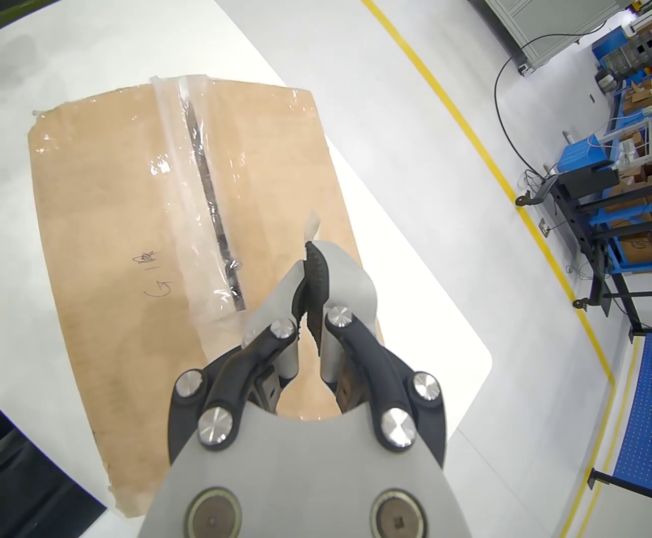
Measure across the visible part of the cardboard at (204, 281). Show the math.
Actual size ≈ 23.6 cm
Opposite edges: (59, 320), (354, 242)
Size in pixels = √((354 − 59)² + (320 − 242)²) = 305 px
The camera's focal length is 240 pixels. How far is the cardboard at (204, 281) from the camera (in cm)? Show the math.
Distance from the camera = focal length × actual size / size in pixels = 240 × 23.6 / 305 = 18.6 cm
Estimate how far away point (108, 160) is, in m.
0.178
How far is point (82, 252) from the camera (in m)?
0.167
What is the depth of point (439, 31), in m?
1.590
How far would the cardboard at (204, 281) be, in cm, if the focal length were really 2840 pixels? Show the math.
Distance from the camera = focal length × actual size / size in pixels = 2840 × 23.6 / 305 = 219.8 cm
